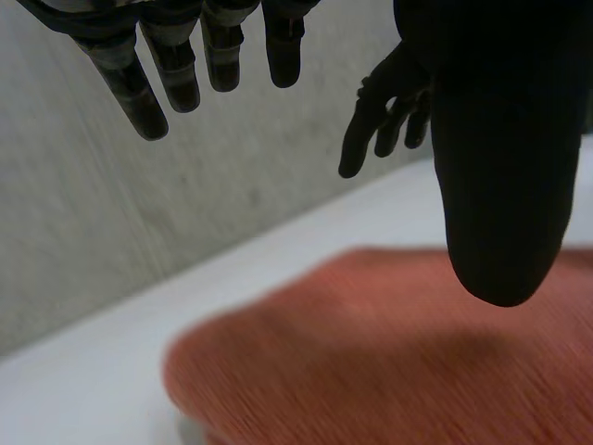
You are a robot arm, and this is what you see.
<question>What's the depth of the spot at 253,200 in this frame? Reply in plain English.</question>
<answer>Seen from the camera, the spot at 253,200 lies at a depth of 697 millimeters.</answer>
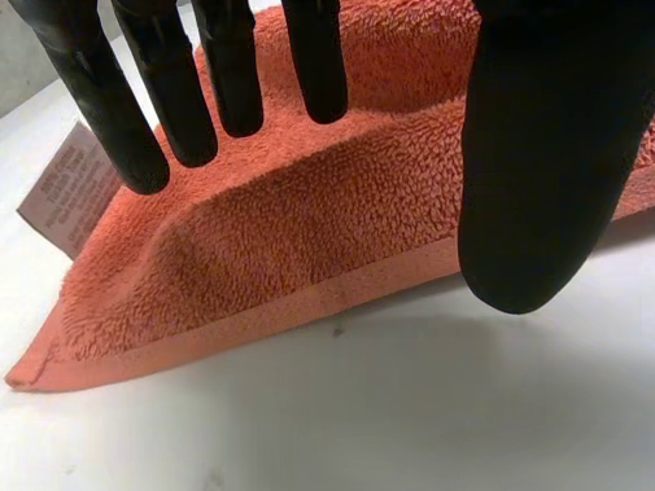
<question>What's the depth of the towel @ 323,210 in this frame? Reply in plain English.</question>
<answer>Seen from the camera, the towel @ 323,210 lies at a depth of 181 millimeters.</answer>
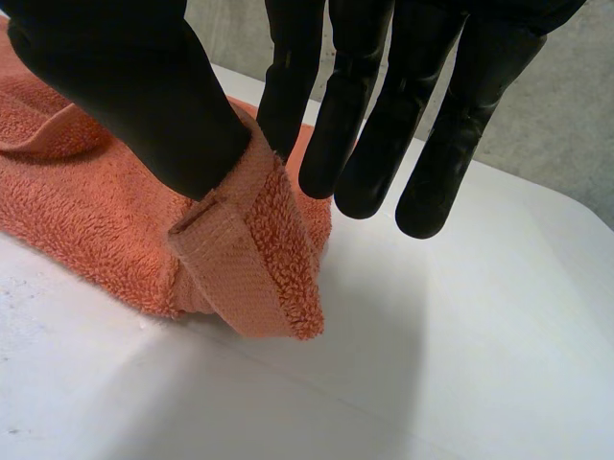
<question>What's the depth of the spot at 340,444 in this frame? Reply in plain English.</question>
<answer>Seen from the camera, the spot at 340,444 lies at a depth of 121 millimeters.</answer>
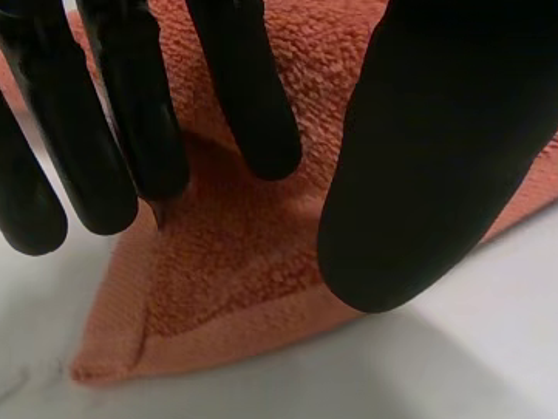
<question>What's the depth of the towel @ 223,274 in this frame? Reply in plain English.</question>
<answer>Seen from the camera, the towel @ 223,274 lies at a depth of 136 millimeters.</answer>
